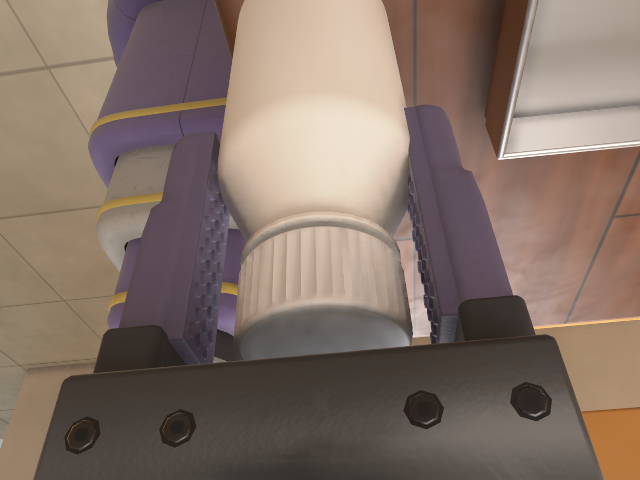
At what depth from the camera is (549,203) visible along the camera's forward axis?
1.101 ft

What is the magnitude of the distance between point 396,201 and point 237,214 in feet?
0.11

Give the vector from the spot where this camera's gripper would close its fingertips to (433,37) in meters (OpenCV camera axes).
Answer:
(0.055, -0.071, 0.116)

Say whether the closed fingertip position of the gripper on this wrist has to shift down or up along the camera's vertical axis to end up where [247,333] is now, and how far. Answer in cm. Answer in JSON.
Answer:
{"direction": "down", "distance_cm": 3.9}

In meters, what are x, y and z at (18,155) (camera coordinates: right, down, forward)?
(-0.741, -0.208, 1.289)

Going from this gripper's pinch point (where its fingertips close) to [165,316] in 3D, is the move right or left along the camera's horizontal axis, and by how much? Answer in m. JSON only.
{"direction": "left", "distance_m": 0.025}

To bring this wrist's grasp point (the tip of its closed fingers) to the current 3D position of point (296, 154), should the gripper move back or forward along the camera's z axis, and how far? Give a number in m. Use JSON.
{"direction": "back", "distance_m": 0.028}

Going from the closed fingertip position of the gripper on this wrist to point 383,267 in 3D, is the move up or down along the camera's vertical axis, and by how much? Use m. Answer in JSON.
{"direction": "down", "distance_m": 0.028}

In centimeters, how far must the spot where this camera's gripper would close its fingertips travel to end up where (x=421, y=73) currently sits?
15.3

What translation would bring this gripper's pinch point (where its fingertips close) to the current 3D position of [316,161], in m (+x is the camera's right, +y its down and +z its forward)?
(0.001, 0.008, -0.029)

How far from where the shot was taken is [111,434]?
68 mm

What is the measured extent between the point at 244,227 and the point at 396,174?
0.109 feet

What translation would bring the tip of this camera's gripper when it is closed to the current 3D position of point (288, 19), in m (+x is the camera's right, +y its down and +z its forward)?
(-0.005, -0.029, -0.004)

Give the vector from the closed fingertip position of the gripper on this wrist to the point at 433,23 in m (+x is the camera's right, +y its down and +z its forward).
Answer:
(0.054, -0.076, 0.111)

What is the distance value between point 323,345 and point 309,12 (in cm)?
8.0

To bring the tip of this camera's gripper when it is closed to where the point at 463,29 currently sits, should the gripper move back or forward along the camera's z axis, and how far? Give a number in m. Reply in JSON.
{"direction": "forward", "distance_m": 0.114}

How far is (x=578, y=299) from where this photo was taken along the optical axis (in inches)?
16.75

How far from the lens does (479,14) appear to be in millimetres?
237

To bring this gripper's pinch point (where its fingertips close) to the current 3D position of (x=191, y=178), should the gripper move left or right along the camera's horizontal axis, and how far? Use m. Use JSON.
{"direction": "left", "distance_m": 0.026}

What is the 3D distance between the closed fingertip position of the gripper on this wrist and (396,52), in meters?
0.14
